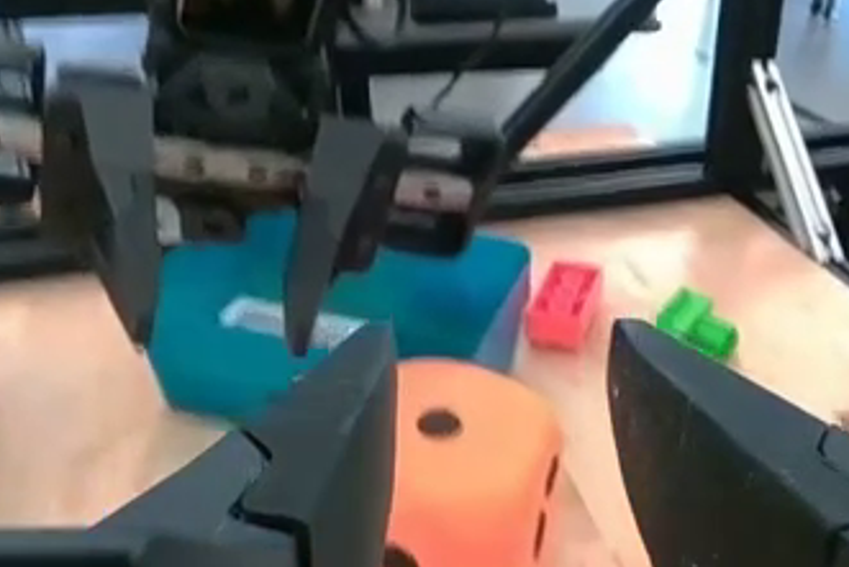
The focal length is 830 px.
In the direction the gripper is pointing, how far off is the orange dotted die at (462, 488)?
Around 4.9 in forward.
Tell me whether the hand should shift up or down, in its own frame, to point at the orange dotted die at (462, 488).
You'd move down.
